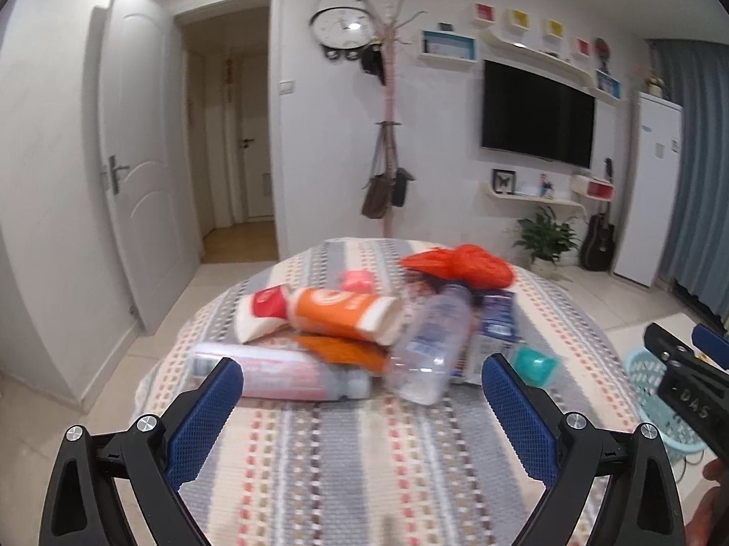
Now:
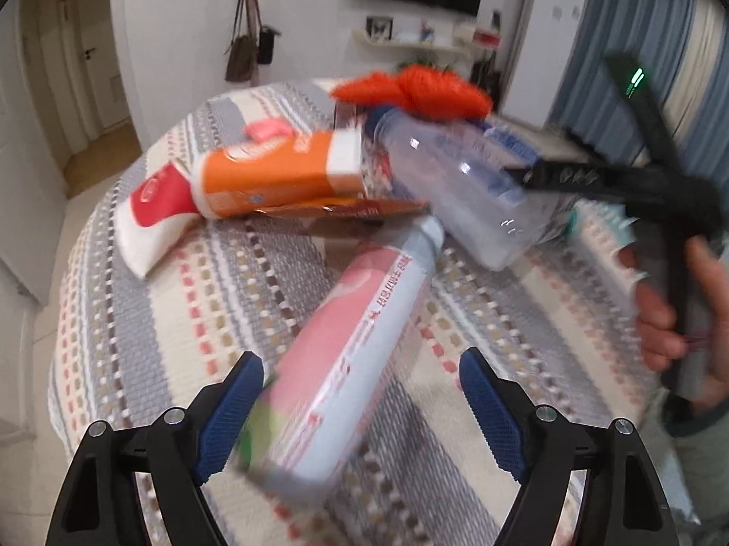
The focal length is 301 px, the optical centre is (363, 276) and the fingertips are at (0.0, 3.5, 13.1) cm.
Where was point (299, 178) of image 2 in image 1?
[343, 326]
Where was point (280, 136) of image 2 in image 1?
[355, 289]
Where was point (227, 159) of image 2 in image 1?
[311, 299]
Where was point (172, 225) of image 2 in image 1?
[271, 322]
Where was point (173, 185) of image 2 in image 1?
[279, 300]
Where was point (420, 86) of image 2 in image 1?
[459, 265]
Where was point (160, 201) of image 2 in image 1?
[268, 305]
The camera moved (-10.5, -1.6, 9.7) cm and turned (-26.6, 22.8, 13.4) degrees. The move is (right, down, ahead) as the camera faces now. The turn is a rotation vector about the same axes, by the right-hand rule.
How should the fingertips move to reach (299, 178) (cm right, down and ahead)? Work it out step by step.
In image 1: (343, 326)
Lens distortion: small
Corrected for the turn = (343, 326) rotated by (26.6, -22.8, -13.4) degrees = (205, 200)
Parallax in x = 205 - 299 = -94 px
Pixels from centre = 205 - 363 = -158 px
Depth = (focal length * move right - pixels from centre * move ahead) / parallax = (301 * (-10.5) - (-158) * 9.7) / (-94) = (-3160.5 - (-1532.6)) / (-94) = -1627.9 / (-94) = 17.3 cm
Right of the camera: about -3.9 cm
Down from the camera: about -5.9 cm
Offset = (right, down, depth) - fingertips = (-3.9, -5.9, 17.3) - (0.0, 3.5, 13.1) = (-3.9, -9.4, 4.2) cm
Would closing now pinch that exact spot? no
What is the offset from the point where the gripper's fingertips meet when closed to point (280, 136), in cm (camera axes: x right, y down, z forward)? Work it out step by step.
In image 1: (355, 289)
Lens distortion: too large to triangulate
Depth by eye: about 26.6 cm
Right of the camera: about -8.2 cm
Down from the camera: about -13.9 cm
Offset = (right, down, depth) - fingertips = (-8.2, -13.9, 26.6) - (0.0, 3.5, 13.1) = (-8.2, -17.4, 13.5) cm
Would closing now pinch that exact spot? no
